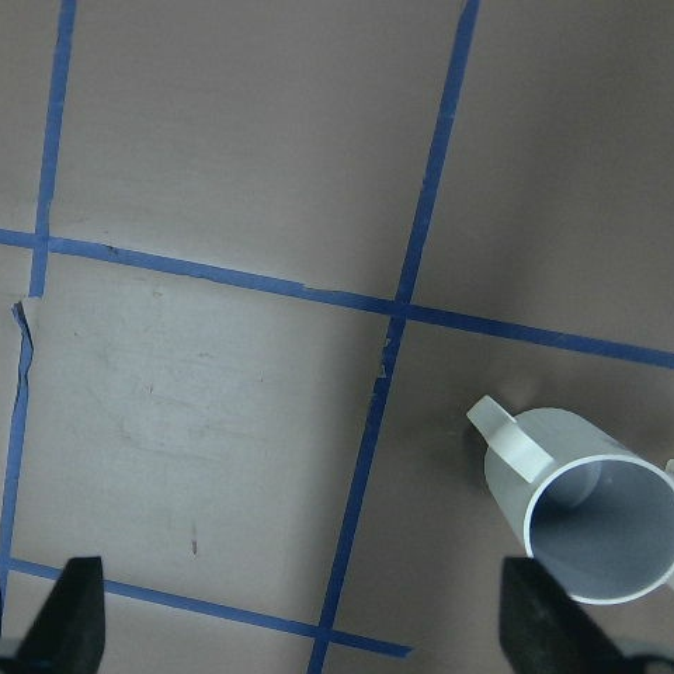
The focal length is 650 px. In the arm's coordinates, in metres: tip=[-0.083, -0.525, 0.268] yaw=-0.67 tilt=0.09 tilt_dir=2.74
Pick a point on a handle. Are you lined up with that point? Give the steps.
Handle: pixel (516, 448)
Going straight down, the gripper lands at: (306, 368)
Gap right in the picture ≈ 0.112 m
Gap up in the picture ≈ -0.030 m
Picture right, in the arm's axes = (cos(yaw), sin(yaw)) = (cos(-0.67), sin(-0.67)) = (0.784, -0.621)
Picture up, in the arm's axes = (-sin(yaw), cos(yaw)) = (0.621, 0.784)
Move = gap right · picture right + gap up · picture up = 0.112 · (0.784, -0.621) + (-0.030) · (0.621, 0.784) = (0.069, -0.093) m
New position = tip + move = (-0.083, -0.525) + (0.069, -0.093) = (-0.014, -0.618) m
Distance to move = √(0.069² + (-0.093)²) = 0.116 m
Lined up (within 0.02 m)? 0.116 ≥ 0.02, so no
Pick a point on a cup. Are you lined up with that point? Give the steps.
Cup: pixel (590, 509)
Going straight down, the gripper lands at: (306, 368)
Gap right in the picture ≈ 0.180 m
Gap up in the picture ≈ -0.091 m
Picture right, in the arm's axes = (cos(yaw), sin(yaw)) = (cos(-0.67), sin(-0.67)) = (0.784, -0.621)
Picture up, in the arm's axes = (-sin(yaw), cos(yaw)) = (0.621, 0.784)
Move = gap right · picture right + gap up · picture up = 0.180 · (0.784, -0.621) + (-0.091) · (0.621, 0.784) = (0.085, -0.183) m
New position = tip + move = (-0.083, -0.525) + (0.085, -0.183) = (0.002, -0.708) m
Distance to move = √(0.085² + (-0.183)²) = 0.202 m
Lined up (within 0.02 m)? 0.202 ≥ 0.02, so no
